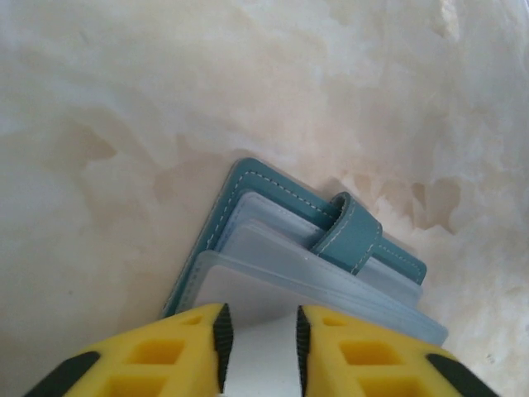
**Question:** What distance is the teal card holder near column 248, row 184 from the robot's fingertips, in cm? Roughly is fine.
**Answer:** Around 4cm.

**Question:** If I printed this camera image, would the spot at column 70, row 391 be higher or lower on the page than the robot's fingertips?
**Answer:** Lower.

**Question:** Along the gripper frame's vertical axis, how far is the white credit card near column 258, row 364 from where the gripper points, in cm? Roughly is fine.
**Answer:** Down: 3cm.

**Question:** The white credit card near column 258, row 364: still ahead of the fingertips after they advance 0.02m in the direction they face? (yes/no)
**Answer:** No.

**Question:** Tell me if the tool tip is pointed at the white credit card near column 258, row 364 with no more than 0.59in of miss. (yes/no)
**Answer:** No.

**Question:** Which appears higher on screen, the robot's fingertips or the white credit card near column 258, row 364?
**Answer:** The robot's fingertips.

